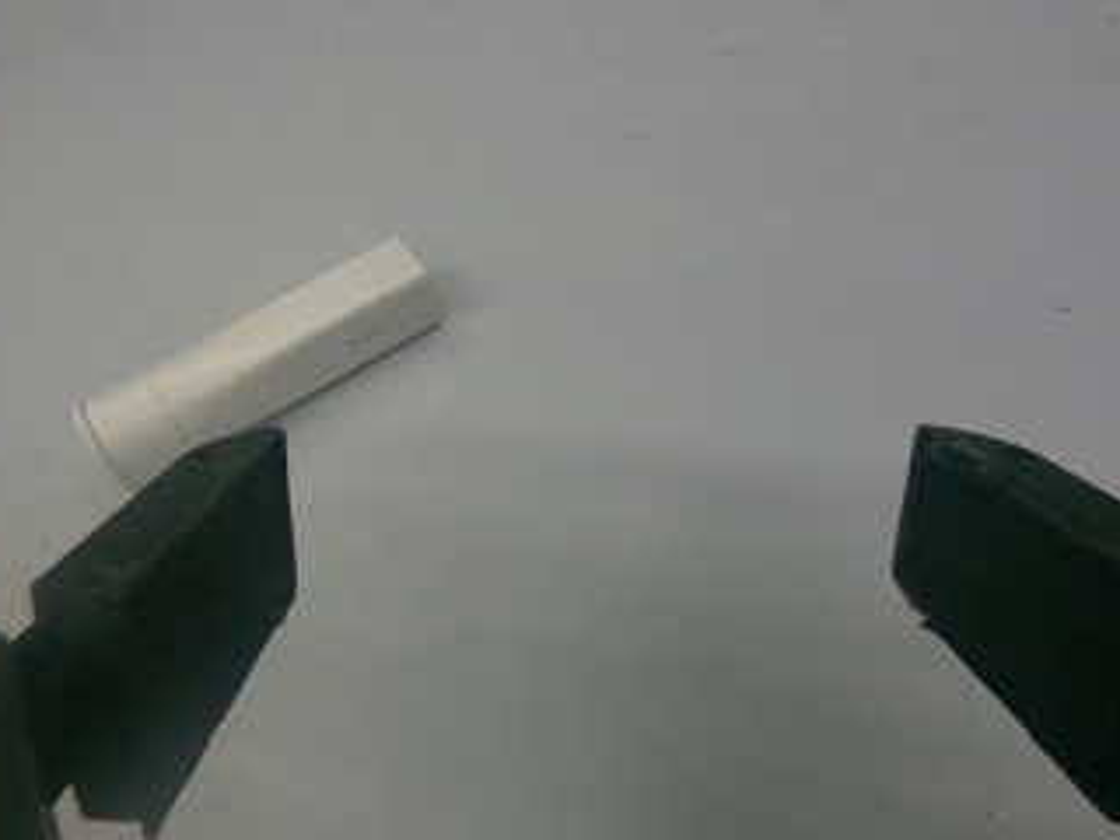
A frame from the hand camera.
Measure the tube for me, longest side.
It measures roughly 8.6 cm.
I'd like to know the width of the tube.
It measures about 2.4 cm.
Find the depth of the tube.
Its depth is about 18.1 cm.
